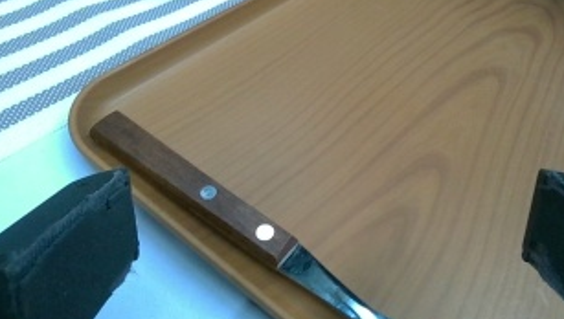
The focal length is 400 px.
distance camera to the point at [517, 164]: 195 mm
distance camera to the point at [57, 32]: 221 mm
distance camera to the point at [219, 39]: 226 mm
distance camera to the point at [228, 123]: 188 mm
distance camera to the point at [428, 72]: 234 mm
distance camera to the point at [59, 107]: 187 mm
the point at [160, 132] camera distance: 179 mm
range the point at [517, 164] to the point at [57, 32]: 253 mm
